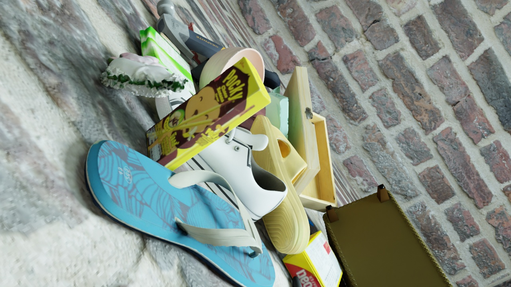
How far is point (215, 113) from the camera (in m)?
0.39
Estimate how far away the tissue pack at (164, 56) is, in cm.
58.9
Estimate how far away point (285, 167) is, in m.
0.60
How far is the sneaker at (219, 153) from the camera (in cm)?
52.0
